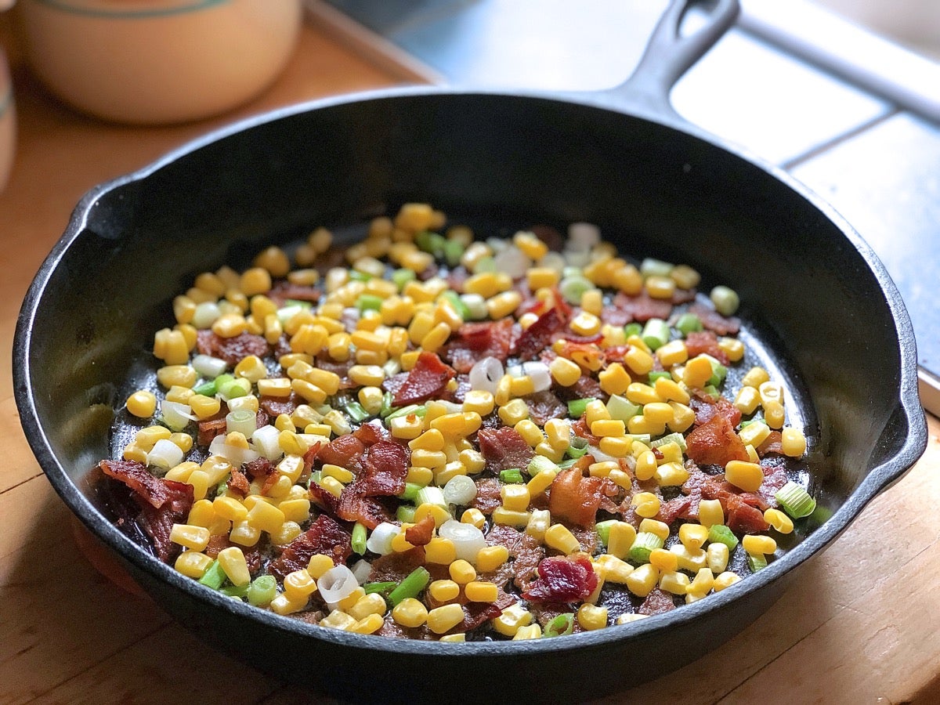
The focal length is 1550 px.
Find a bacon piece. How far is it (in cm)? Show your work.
Location: (312, 546)
Endpoints: (268, 569), (348, 531)
Size in pixels = √((348 - 268)² + (569 - 531)²) = 89 px
True size ≈ 2.8 cm
Distance = focal length · true size / size in pixels = 1550 · 2.8 / 89 = 48.8 cm
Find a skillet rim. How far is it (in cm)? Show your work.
Location: (408, 645)
Endpoints: (19, 388), (921, 408)
Size in pixels = √((921 - 19)² + (408 - 388)²) = 902 px
True size ≈ 26.1 cm
Distance = focal length · true size / size in pixels = 1550 · 26.1 / 902 = 44.9 cm
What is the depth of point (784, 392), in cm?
57.0
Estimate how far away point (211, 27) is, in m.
0.653
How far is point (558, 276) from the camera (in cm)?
61.9
